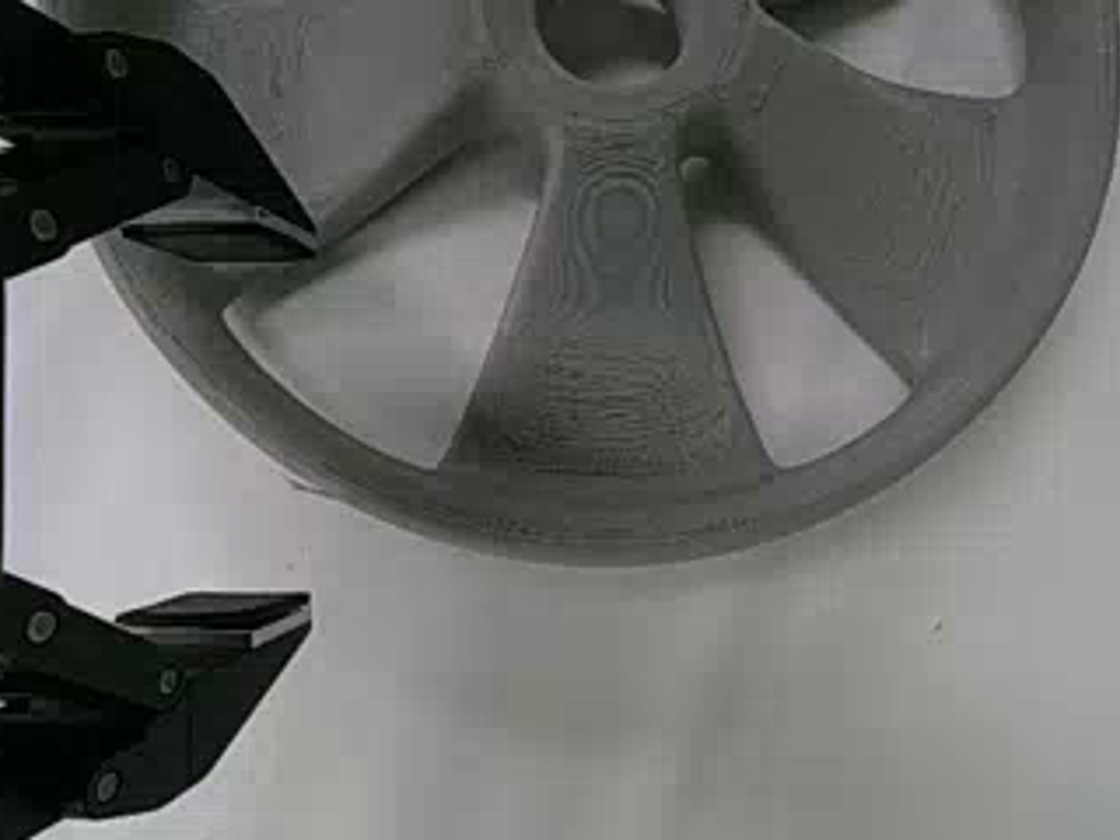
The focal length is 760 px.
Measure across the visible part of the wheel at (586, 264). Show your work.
True size ≈ 12.7 cm
Edges: (586, 78), (586, 561)
Apparent size = 561 - 78 = 483 px
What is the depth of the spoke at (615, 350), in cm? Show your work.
True size ≈ 9.5 cm
Edges: (606, 475), (632, 129)
Apparent size = √((632 - 606)² + (475 - 129)²) = 347 px
Distance = focal length × true size / apparent size = 760 × 9.5 / 347 = 20.8 cm
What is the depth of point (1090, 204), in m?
0.205
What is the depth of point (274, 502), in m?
0.223
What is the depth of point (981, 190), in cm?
22.6
